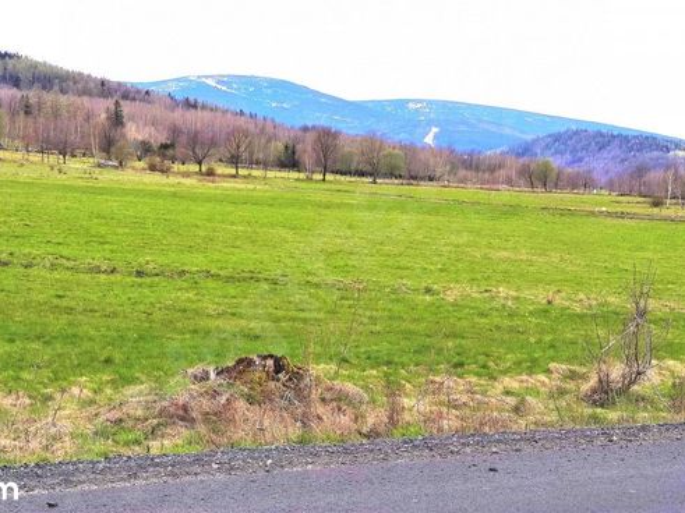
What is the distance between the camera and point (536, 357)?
19367mm

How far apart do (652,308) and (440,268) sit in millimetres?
11113

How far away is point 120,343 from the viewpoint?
17.9 metres

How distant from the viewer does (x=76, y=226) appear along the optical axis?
42.0 m

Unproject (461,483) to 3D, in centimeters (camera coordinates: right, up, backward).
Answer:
(119, -228, -772)

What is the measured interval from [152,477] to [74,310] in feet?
49.9

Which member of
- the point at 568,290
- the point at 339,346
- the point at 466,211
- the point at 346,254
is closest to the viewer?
the point at 339,346

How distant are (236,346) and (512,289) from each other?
16730 mm

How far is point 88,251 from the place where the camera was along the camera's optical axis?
3366 cm

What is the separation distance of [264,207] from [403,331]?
46809 millimetres

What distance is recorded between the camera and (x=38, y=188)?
6665cm

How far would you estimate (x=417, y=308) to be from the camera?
2612 centimetres

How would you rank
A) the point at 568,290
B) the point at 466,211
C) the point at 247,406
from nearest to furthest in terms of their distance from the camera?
1. the point at 247,406
2. the point at 568,290
3. the point at 466,211

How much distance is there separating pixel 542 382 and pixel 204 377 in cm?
758

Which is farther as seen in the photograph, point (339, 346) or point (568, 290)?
point (568, 290)

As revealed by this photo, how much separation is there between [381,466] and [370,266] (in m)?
28.0

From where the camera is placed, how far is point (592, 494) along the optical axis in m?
7.59

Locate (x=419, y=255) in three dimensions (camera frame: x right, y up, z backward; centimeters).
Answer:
(423, 4, -4230)

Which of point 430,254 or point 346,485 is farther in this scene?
point 430,254

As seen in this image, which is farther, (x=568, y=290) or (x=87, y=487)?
(x=568, y=290)

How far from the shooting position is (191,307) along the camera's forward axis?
2340 cm

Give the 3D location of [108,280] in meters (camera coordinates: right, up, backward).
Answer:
(-8.32, -0.87, -27.08)

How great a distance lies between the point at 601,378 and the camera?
1362cm
